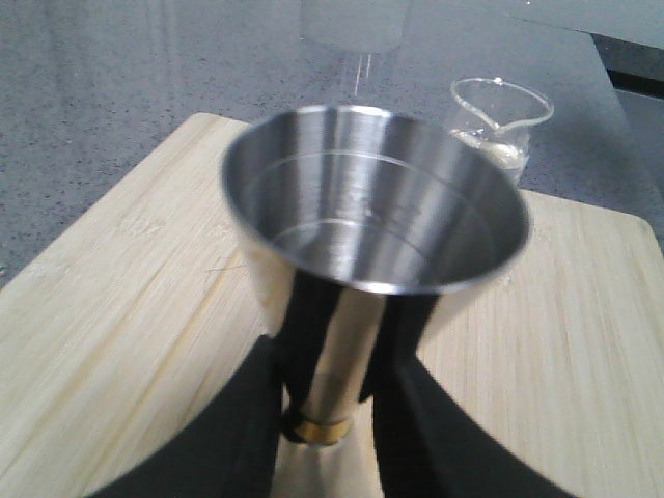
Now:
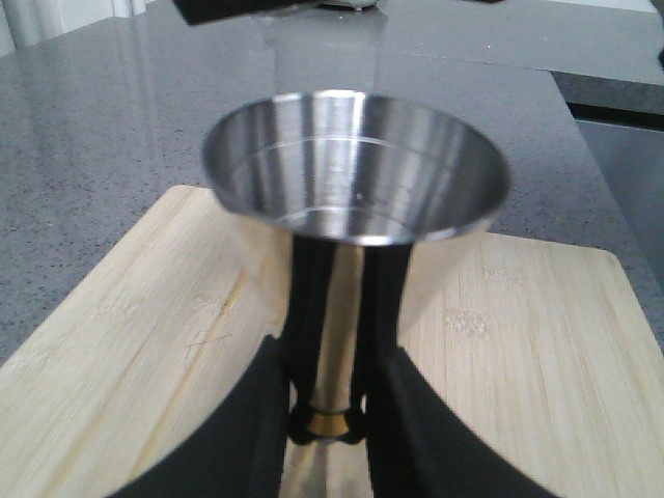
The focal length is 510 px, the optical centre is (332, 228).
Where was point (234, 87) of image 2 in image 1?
[261, 21]
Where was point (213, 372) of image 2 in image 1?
[232, 298]
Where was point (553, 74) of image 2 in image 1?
[593, 36]
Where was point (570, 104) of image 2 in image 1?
[609, 70]
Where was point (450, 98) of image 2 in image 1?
[485, 51]
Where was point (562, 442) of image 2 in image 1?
[583, 397]
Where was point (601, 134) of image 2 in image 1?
[634, 105]
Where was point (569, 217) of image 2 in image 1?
[600, 181]
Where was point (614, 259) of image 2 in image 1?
[647, 226]
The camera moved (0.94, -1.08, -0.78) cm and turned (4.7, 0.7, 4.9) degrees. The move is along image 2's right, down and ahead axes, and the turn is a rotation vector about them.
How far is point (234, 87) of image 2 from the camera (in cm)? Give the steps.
Match in image 1: (261, 21)
Lens distortion: small
Corrected for the turn = (261, 21) rotated by (-4.7, -0.7, -4.9) degrees = (242, 75)
Parallax in y = 75 - 87 = -12 px
Pixels from centre = 75 - 228 = -153 px
Depth = (focal length * move down - pixels from centre * move ahead) / parallax = (510 * (-1.08) - (-153) * (-0.78)) / (-12) = (-550.8 - 119.34) / (-12) = -670.14 / (-12) = 55.8 cm
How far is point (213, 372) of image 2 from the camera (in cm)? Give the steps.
Match in image 1: (232, 298)
Lens distortion: small
Corrected for the turn = (232, 298) rotated by (-4.7, -0.7, -4.9) degrees = (232, 350)
Parallax in y = 350 - 372 = -22 px
Pixels from centre = 350 - 228 = 122 px
Depth = (focal length * move down - pixels from centre * move ahead) / parallax = (510 * (-1.08) - 122 * (-0.78)) / (-22) = (-550.8 - (-95.16)) / (-22) = -455.64 / (-22) = 20.7 cm
